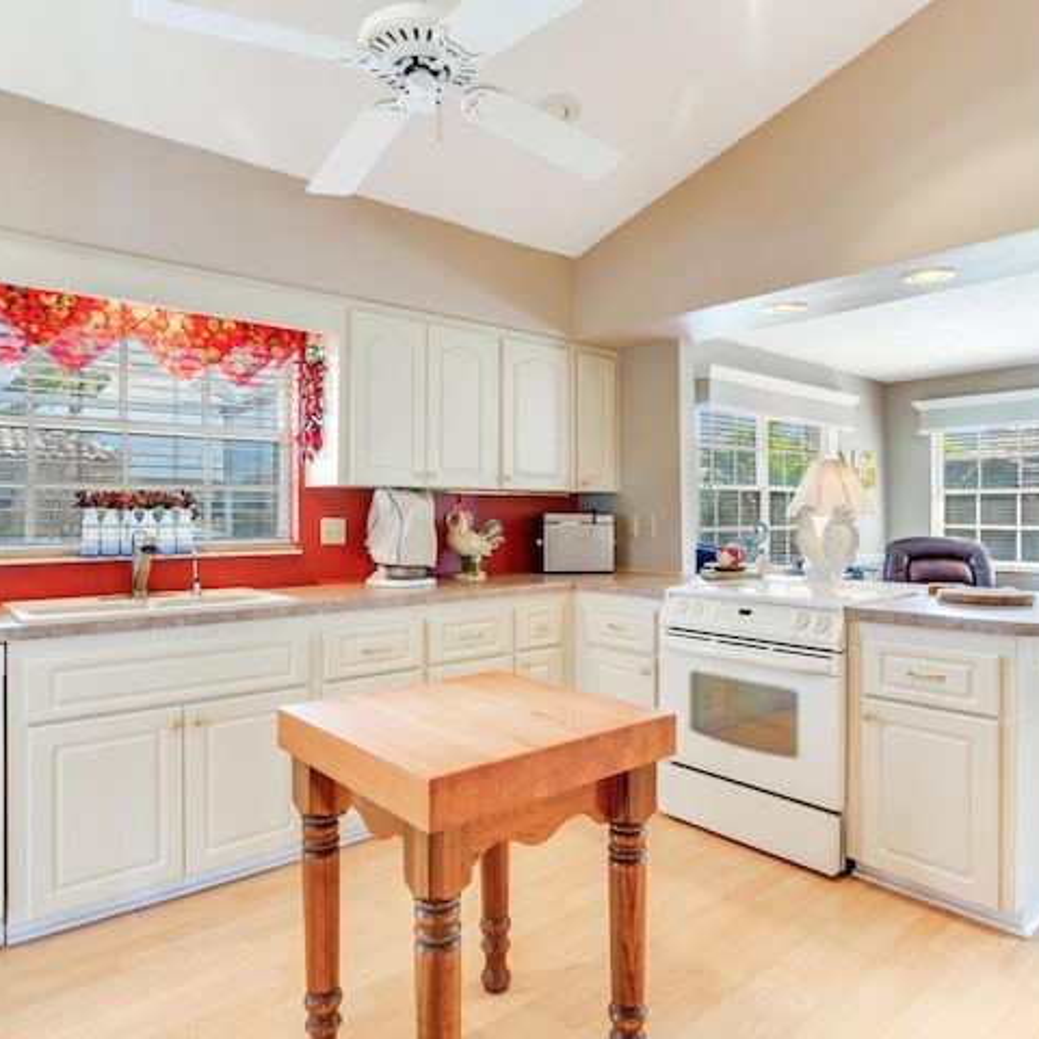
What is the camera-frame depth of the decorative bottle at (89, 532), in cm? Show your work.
Edges: (91, 508), (89, 557)
True size parallel to the image plane: about 17.8 cm
Size in pixels = sqrt((91 - 89)^2 + (557 - 508)^2) = 49 px
Focal length: about 770 px
Depth = focal length * true size / size in pixels = 770 * 17.8 / 49 = 279.7 cm
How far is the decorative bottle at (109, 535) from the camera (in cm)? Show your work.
Edges: (110, 509), (110, 556)
True size parallel to the image plane: about 17.4 cm
Size in pixels = 556 - 509 = 47 px
Depth = focal length * true size / size in pixels = 770 * 17.4 / 47 = 285.1 cm
